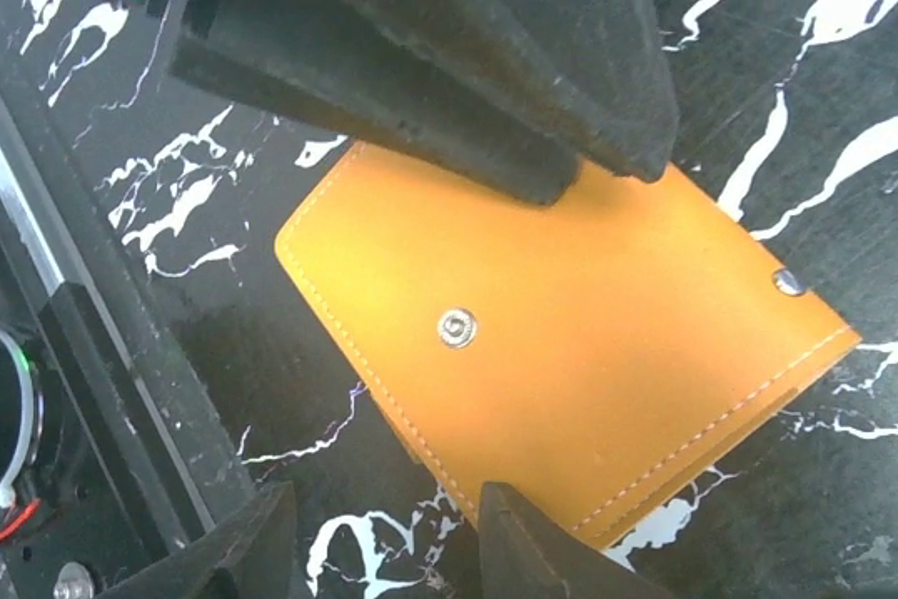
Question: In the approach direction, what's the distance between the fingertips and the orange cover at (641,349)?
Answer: 1.7 centimetres

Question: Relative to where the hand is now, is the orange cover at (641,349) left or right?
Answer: right

